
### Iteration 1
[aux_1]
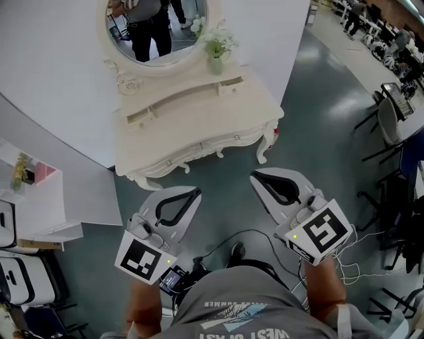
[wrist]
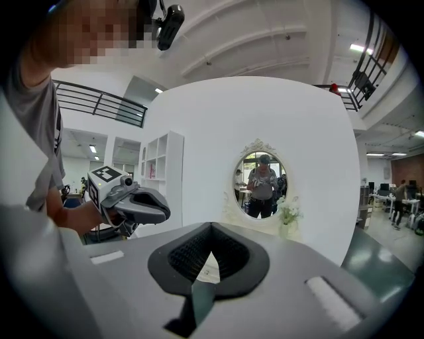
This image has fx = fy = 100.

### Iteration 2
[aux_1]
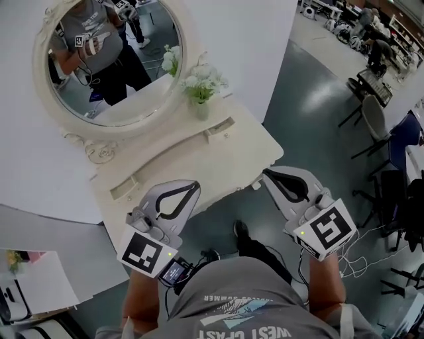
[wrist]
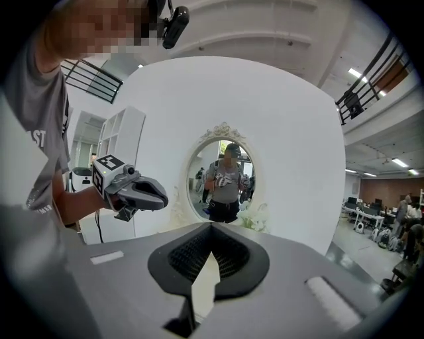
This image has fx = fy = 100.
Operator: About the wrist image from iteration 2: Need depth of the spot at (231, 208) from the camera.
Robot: Roughly 0.60 metres.
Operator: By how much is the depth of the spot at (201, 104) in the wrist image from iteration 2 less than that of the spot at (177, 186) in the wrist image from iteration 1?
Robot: 0.57 metres.
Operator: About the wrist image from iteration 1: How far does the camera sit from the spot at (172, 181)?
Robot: Roughly 1.23 metres.
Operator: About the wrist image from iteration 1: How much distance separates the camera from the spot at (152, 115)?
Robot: Roughly 2.19 metres.
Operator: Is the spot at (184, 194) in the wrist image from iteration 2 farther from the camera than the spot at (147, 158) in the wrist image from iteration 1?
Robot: No.
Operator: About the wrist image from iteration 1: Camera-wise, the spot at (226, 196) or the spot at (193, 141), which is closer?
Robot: The spot at (226, 196).
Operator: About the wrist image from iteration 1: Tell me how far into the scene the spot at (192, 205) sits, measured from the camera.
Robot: Roughly 1.16 metres.
